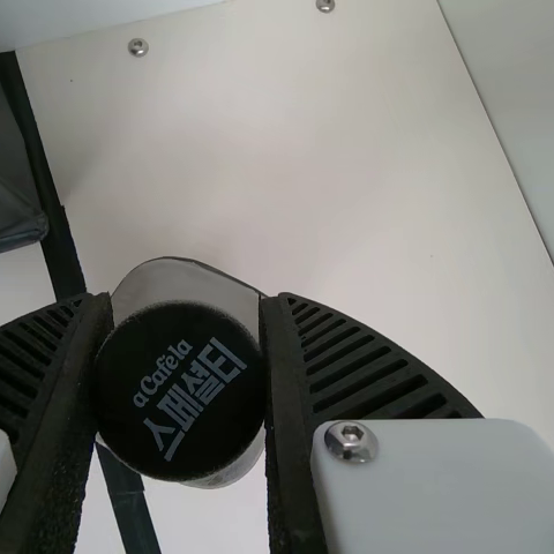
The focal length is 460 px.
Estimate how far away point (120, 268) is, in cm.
28.0
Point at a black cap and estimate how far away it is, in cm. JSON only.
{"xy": [180, 380], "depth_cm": 9.4}
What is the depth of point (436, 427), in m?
0.07
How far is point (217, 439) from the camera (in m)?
0.09
